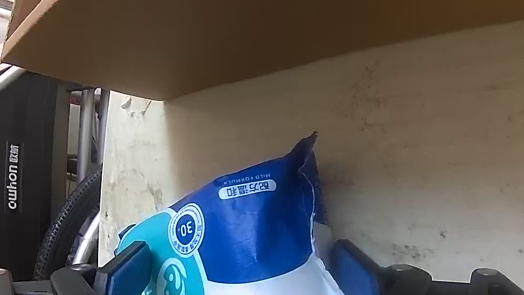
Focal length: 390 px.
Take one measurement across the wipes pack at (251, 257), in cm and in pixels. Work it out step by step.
True size ≈ 5.8 cm
Opposite edges: (151, 280), (330, 239)
Size in pixels = √((330 − 151)² + (280 − 239)²) = 184 px
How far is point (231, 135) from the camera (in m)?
0.21
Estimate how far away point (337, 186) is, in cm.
16.4
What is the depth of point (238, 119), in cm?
20.6
